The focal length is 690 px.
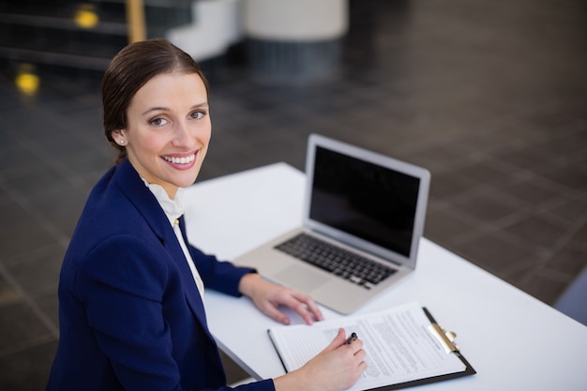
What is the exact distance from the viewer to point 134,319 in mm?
1285

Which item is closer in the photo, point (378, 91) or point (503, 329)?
point (503, 329)

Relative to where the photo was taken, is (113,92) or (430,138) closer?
(113,92)

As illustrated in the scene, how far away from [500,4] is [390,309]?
8623 mm

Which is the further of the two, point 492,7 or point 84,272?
point 492,7

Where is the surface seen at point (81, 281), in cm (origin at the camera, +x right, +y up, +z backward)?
(-40, -16, -130)

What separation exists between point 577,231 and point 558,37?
15.2ft

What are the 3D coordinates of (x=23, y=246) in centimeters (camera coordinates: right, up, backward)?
(-143, -27, -366)

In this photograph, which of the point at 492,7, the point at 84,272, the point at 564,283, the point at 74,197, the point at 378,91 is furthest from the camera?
the point at 492,7

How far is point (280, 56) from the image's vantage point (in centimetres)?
645

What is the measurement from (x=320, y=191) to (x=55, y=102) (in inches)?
166

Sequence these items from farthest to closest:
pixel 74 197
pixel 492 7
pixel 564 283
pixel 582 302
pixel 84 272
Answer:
pixel 492 7, pixel 74 197, pixel 564 283, pixel 582 302, pixel 84 272

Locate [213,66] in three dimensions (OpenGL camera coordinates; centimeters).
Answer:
(-74, 120, -641)

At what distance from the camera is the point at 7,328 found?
10.00 feet

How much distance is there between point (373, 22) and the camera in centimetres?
844

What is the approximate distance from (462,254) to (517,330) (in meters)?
2.01

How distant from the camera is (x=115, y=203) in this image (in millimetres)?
1395

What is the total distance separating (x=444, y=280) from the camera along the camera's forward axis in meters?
1.87

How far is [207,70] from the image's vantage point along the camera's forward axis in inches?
249

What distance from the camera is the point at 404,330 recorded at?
164 centimetres

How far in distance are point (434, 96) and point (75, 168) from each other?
3098 mm

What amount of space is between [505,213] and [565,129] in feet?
5.21

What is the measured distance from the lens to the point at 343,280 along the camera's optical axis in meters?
1.86
